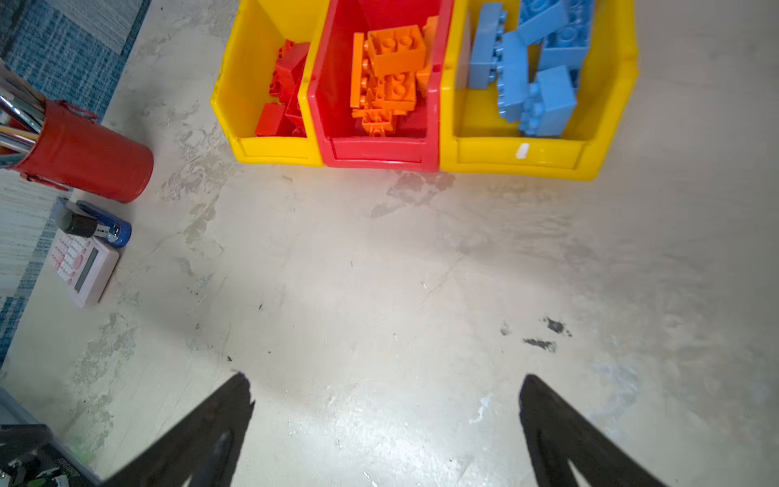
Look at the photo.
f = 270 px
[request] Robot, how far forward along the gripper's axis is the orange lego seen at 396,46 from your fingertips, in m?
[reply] Something like 0.243m.
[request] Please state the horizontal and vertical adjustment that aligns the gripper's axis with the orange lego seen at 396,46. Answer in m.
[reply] The gripper should go 0.008m right and 0.126m up.
